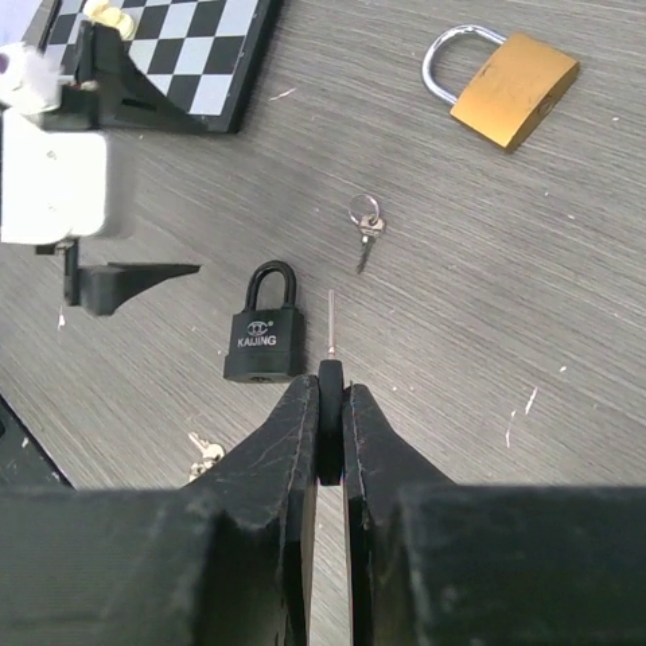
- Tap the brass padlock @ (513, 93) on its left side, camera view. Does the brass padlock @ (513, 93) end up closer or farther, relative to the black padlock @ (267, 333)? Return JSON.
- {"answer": "farther"}
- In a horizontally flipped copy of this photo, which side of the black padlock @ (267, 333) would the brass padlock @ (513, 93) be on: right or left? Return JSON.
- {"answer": "left"}
